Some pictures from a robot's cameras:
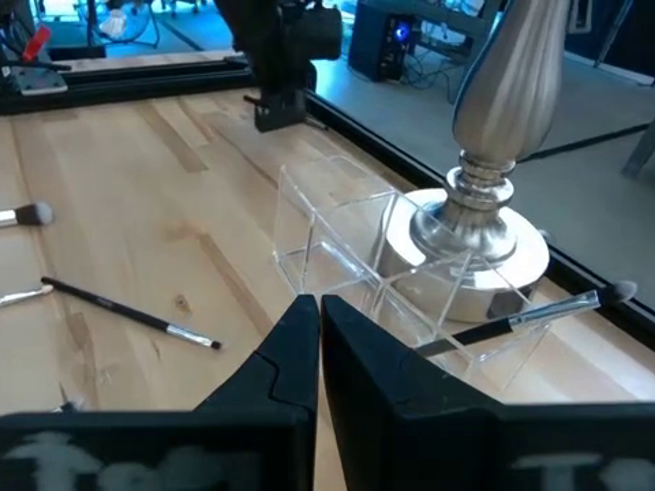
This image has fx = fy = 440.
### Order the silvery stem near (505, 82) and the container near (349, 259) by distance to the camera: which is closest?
silvery stem

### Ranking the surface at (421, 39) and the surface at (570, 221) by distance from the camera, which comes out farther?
surface at (421, 39)

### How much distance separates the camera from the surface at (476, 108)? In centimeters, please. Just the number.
28.1

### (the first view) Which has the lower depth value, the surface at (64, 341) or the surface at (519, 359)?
surface at (64, 341)

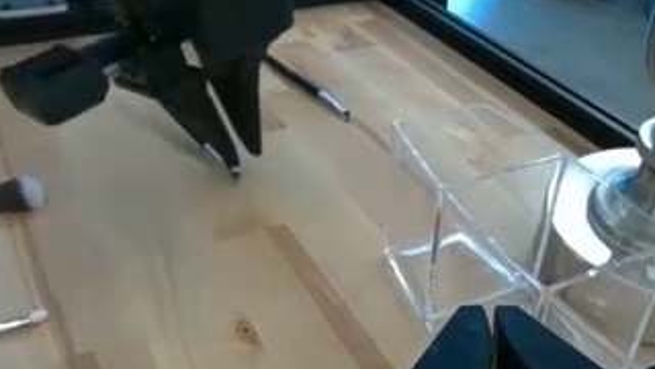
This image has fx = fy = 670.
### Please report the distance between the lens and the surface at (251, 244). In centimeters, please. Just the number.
36.4

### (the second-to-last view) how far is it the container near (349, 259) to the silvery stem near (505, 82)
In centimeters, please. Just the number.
16.9

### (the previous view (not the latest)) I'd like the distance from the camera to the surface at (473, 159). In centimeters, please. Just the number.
30.5

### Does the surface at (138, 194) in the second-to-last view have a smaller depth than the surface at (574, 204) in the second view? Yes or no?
No.

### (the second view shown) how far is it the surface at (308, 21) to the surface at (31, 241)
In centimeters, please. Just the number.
34.3

